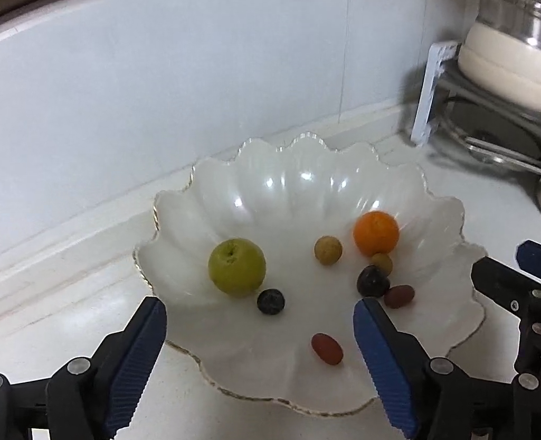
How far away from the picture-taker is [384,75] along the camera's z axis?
16.69 inches

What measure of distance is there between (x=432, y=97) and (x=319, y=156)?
21.3 centimetres

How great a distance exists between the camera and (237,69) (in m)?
0.292

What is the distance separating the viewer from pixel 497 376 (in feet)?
0.696

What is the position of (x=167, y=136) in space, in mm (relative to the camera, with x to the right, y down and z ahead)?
(-98, -80, 292)

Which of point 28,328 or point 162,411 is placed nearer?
point 162,411

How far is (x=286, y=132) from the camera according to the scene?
381mm

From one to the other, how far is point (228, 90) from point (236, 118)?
0.112 feet

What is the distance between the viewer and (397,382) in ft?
0.227

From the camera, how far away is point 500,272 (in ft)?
0.424

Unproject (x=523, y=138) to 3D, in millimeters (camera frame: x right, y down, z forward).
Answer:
(421, -133, 404)

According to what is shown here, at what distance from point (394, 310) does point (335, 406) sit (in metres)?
0.126

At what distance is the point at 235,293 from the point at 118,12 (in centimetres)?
24.8

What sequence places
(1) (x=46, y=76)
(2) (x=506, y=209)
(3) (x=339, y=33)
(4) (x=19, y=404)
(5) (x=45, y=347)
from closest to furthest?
1. (4) (x=19, y=404)
2. (1) (x=46, y=76)
3. (5) (x=45, y=347)
4. (3) (x=339, y=33)
5. (2) (x=506, y=209)

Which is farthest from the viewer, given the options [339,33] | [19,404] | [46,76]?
[339,33]

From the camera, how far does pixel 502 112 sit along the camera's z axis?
319 millimetres

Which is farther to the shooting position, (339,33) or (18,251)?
(339,33)

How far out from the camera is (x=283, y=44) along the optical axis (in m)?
0.303

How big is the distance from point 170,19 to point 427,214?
0.294 metres

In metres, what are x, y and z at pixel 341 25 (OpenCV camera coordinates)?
(0.086, -0.229, 0.327)

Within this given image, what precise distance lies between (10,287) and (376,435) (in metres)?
0.361

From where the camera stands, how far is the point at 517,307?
11.3cm
